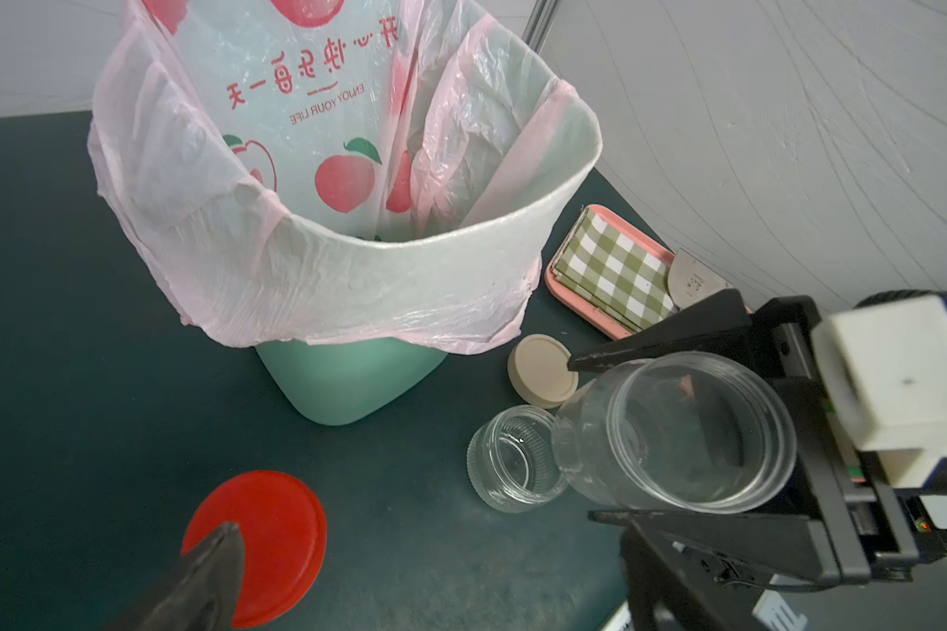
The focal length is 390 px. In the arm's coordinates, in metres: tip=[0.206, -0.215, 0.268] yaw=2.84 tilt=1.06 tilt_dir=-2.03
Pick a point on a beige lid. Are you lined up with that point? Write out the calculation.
Beige lid: at (541, 370)
Spot straight below the gripper: (342, 580)
Gap right in the image ≈ 0.194 m
Gap up in the image ≈ 0.189 m
Image right, in the arm's axes = (cos(yaw), sin(yaw)) = (cos(2.84), sin(2.84)) = (-0.955, 0.297)
Image up, in the arm's axes = (-sin(yaw), cos(yaw)) = (-0.297, -0.955)
Move = gap right · image right + gap up · image up = 0.194 · (-0.955, 0.297) + 0.189 · (-0.297, -0.955) = (-0.241, -0.123) m
Goal = tip + move = (0.206, -0.215) + (-0.241, -0.123) = (-0.035, -0.338) m
Length of the move = √((-0.241)² + (-0.123)²) = 0.271 m
Lined up (within 0.02 m)? 0.271 ≥ 0.02, so no
